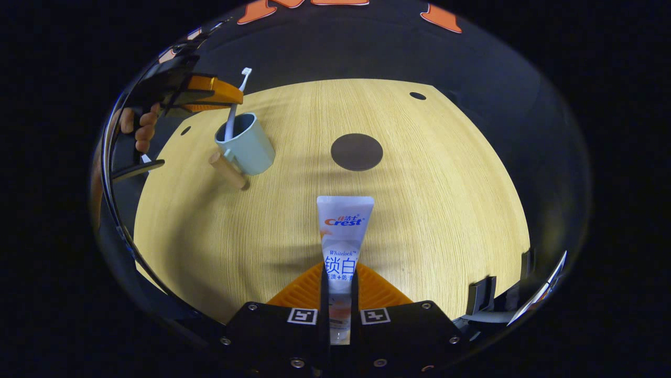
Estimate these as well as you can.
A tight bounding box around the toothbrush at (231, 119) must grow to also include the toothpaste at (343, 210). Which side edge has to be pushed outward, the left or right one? right
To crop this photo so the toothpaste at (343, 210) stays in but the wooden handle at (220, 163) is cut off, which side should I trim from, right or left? left
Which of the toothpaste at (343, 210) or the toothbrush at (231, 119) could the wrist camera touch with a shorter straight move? the toothpaste
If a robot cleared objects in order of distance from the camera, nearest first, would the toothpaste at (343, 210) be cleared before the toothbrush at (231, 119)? yes
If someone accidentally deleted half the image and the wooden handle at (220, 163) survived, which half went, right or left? right
